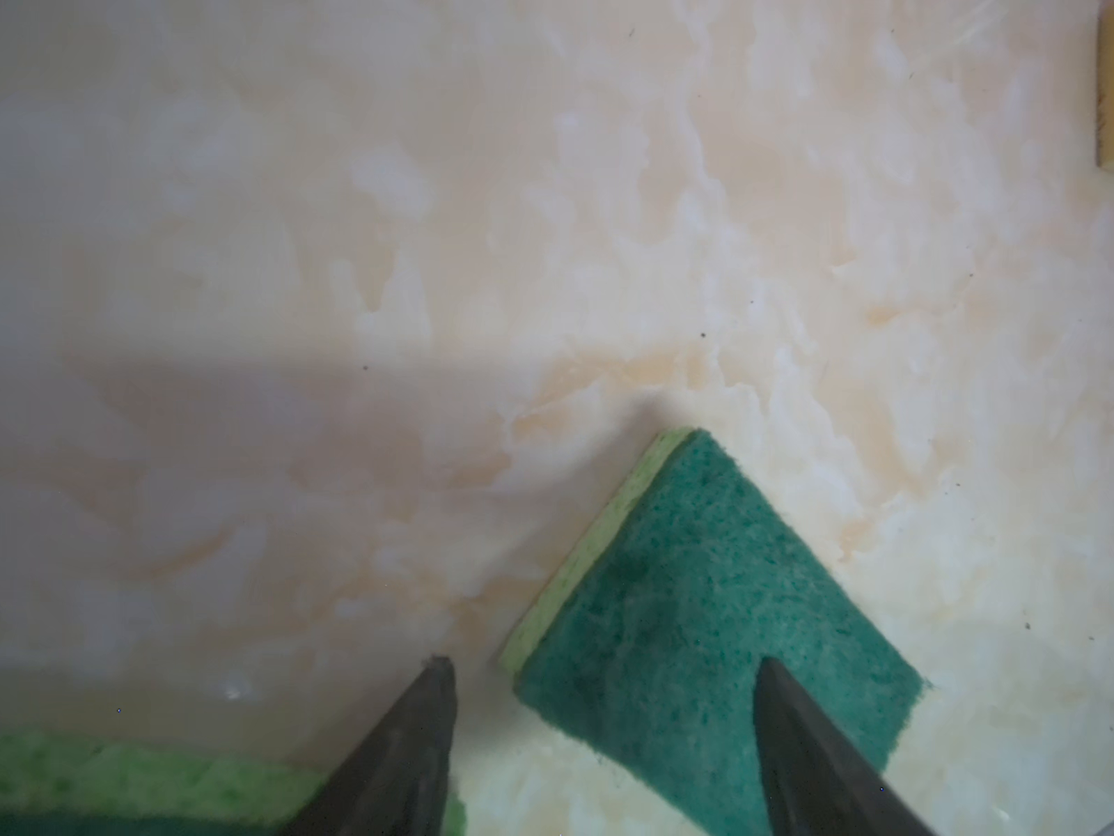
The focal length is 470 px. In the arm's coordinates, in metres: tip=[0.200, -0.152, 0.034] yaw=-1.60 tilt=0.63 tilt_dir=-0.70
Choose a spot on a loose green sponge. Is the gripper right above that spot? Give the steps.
Loose green sponge: at (689, 579)
Spot straight below the gripper: (581, 668)
Error right in the image ~ 0.029 m
Error up in the image ~ 0.015 m
Image right, in the arm's axes = (cos(yaw), sin(yaw)) = (cos(-1.60), sin(-1.60)) = (-0.029, -1.000)
Image up, in the arm's axes = (-sin(yaw), cos(yaw)) = (1.000, -0.029)
Move = error right * image right + error up * image up = 0.029 * (-0.029, -1.000) + 0.015 * (1.000, -0.029) = (0.014, -0.029) m
Target = tip + move = (0.200, -0.152) + (0.014, -0.029) = (0.214, -0.181) m
Distance to move = sqrt(0.014**2 + (-0.029)**2) = 0.032 m
Lined up (within 0.02 m)? 0.032 >= 0.02, so no
